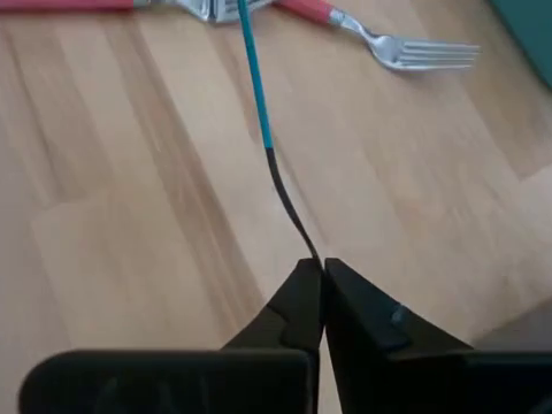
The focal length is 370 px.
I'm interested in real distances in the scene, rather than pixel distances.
Work out how far the spot at (x=415, y=37) is from the spot at (x=429, y=96).

approximately 46 millimetres

Please estimate how far the spot at (x=343, y=62) lies from the spot at (x=200, y=50).

approximately 91 millimetres

How far away from the viewer does the spot at (x=429, y=96) sit?

approximately 246 millimetres

More than 400 millimetres between the camera and the spot at (x=200, y=50)? (Y/N)

N

What is the depth value of the spot at (x=343, y=62)?

approximately 243 millimetres

Range to the spot at (x=277, y=100)?

approximately 228 millimetres

